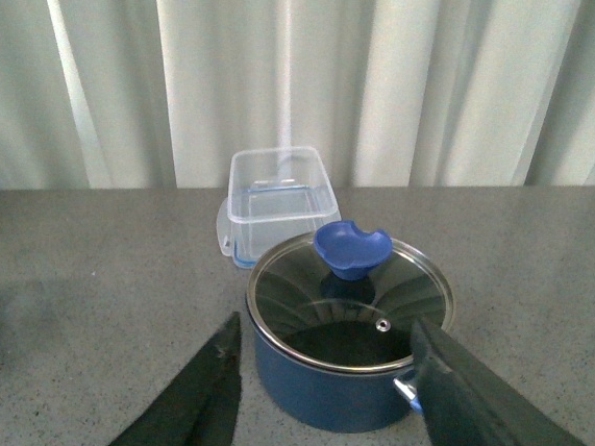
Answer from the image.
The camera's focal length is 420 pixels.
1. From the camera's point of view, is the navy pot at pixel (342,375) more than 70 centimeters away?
No.
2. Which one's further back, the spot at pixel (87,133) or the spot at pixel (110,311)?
spot at pixel (87,133)
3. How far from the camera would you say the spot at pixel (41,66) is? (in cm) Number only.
60.1
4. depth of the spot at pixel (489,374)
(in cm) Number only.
7.8
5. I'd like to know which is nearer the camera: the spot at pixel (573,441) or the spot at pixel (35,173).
spot at pixel (573,441)
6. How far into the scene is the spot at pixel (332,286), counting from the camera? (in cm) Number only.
33.9
